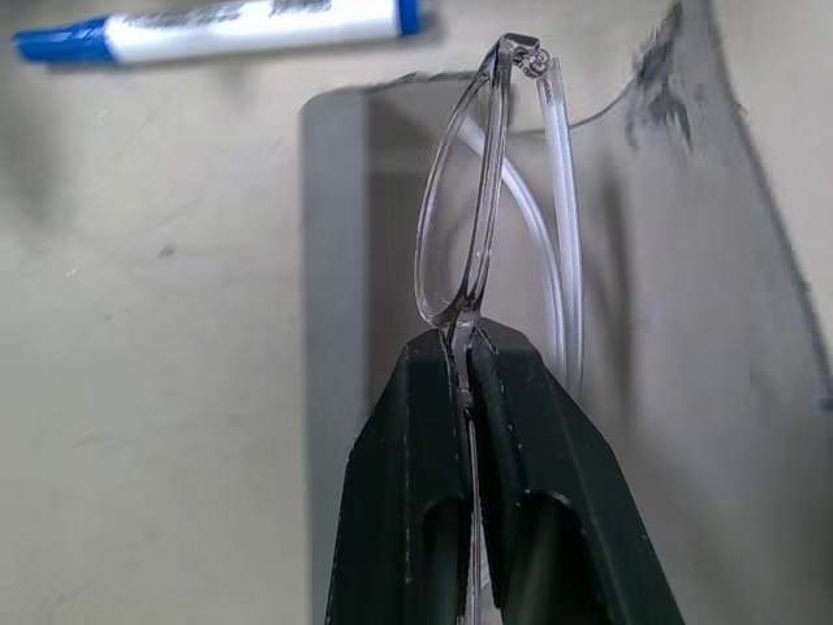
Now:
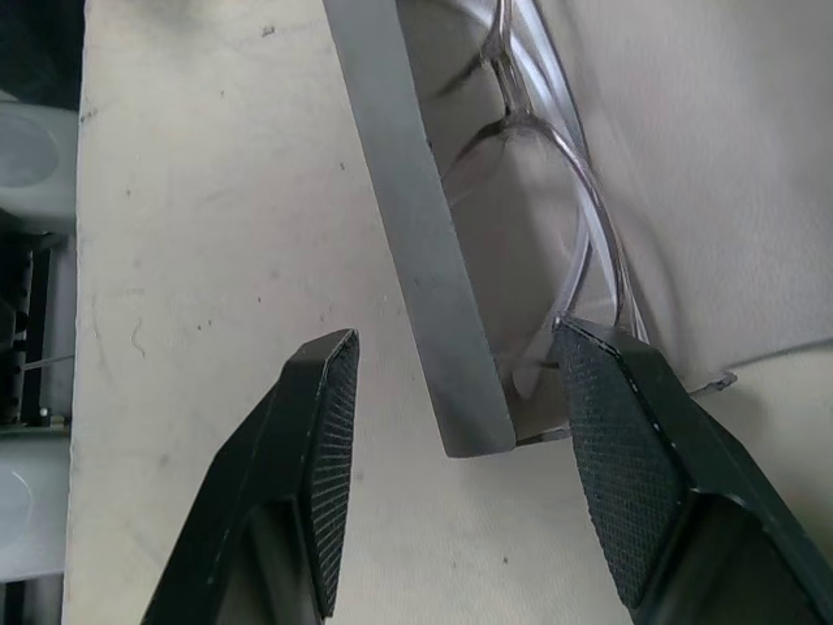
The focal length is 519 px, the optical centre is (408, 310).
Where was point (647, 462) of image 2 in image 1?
on the gripper
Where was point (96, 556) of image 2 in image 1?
out of view
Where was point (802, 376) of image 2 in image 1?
out of view
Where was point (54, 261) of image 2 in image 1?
out of view
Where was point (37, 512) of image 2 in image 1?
out of view
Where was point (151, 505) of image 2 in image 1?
out of view
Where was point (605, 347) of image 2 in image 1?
on the gripper
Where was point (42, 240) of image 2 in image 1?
out of view
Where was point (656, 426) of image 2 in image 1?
on the gripper
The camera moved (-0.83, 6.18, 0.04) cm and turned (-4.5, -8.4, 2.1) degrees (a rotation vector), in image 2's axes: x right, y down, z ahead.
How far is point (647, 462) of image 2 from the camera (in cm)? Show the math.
Same point in image 1: it moves with the camera, so can't triangulate
Depth: about 6.7 cm
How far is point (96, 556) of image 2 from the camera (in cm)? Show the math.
Same point in image 1: out of view, so can't triangulate
Depth: about 14.0 cm
